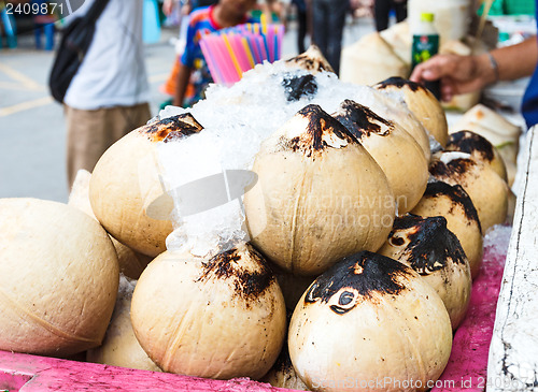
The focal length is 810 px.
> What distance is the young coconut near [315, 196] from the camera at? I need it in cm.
56.0 centimetres
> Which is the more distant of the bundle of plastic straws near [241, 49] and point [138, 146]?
the bundle of plastic straws near [241, 49]
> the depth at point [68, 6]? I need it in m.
0.737 metres
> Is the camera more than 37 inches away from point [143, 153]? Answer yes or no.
no
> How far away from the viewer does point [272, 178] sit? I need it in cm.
56.6 centimetres
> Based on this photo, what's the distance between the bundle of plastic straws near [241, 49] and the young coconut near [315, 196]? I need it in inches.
22.3 inches
